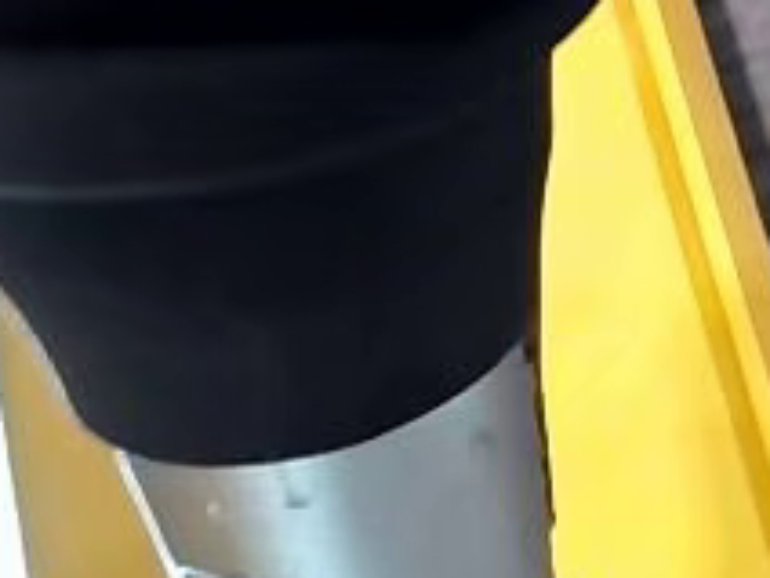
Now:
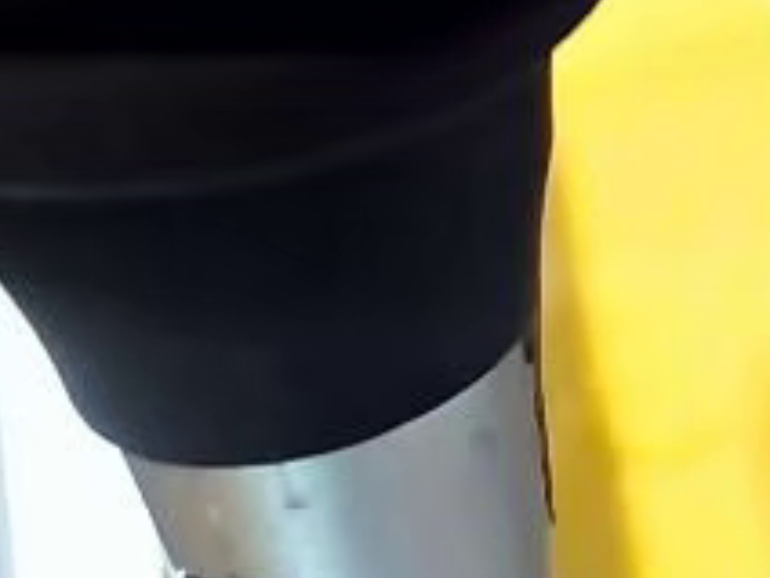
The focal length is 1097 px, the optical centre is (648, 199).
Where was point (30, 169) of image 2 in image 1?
on the gripper
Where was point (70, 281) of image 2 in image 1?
on the gripper
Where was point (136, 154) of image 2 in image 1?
on the gripper
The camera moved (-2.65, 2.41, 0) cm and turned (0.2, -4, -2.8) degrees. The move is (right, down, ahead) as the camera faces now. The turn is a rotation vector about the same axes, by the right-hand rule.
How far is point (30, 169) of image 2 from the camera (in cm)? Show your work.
Same point in image 1: it moves with the camera, so can't triangulate
Depth ≈ 5.4 cm
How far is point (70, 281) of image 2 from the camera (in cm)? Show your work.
Same point in image 1: it moves with the camera, so can't triangulate
Depth ≈ 6.2 cm
